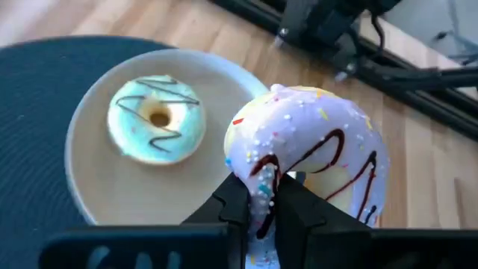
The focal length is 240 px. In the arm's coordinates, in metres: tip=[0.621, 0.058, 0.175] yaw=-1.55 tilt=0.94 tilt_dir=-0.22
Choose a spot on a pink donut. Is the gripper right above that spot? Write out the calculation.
Pink donut: at (314, 161)
Spot straight below the gripper: (263, 178)
Offset right in the image ~ 0.013 m
Offset up in the image ~ 0.001 m
Image right, in the arm's axes = (cos(yaw), sin(yaw)) = (cos(-1.55), sin(-1.55)) = (0.021, -1.000)
Image up, in the arm's axes = (-sin(yaw), cos(yaw)) = (1.000, 0.021)
Move = offset right * image right + offset up * image up = 0.013 * (0.021, -1.000) + 0.001 * (1.000, 0.021) = (0.001, -0.013) m
New position = tip + move = (0.621, 0.058) + (0.001, -0.013) = (0.622, 0.045) m
Distance to move = sqrt(0.001**2 + (-0.013)**2) = 0.013 m
Lined up (within 0.02 m)? 0.013 < 0.02, so yes
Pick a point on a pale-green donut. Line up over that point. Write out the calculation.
Pale-green donut: at (156, 119)
Spot straight below the gripper: (263, 178)
Offset right in the image ~ -0.060 m
Offset up in the image ~ 0.086 m
Image right, in the arm's axes = (cos(yaw), sin(yaw)) = (cos(-1.55), sin(-1.55)) = (0.021, -1.000)
Image up, in the arm's axes = (-sin(yaw), cos(yaw)) = (1.000, 0.021)
Move = offset right * image right + offset up * image up = -0.060 * (0.021, -1.000) + 0.086 * (1.000, 0.021) = (0.085, 0.062) m
New position = tip + move = (0.621, 0.058) + (0.085, 0.062) = (0.706, 0.120) m
Distance to move = sqrt(0.085**2 + 0.062**2) = 0.105 m
Lined up before moving (within 0.02 m)? 0.105 >= 0.02, so no
